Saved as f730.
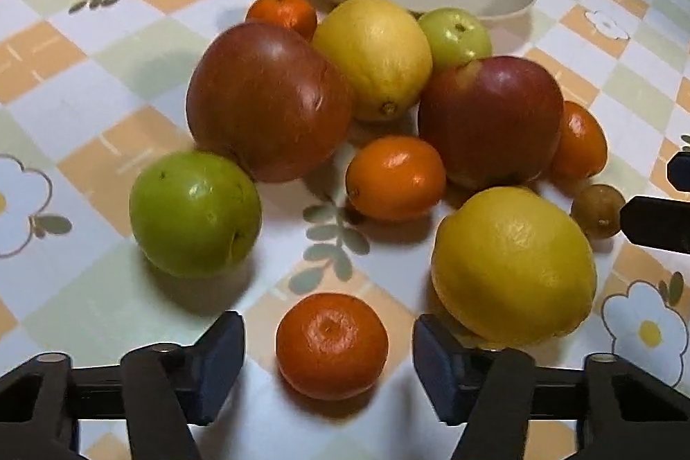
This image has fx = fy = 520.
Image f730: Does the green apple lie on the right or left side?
Left

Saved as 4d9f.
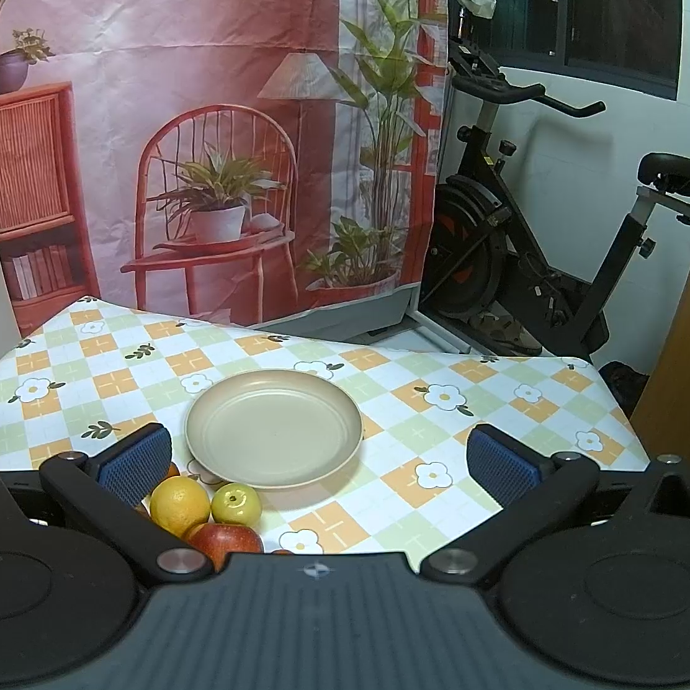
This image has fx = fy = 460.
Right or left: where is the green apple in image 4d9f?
Left

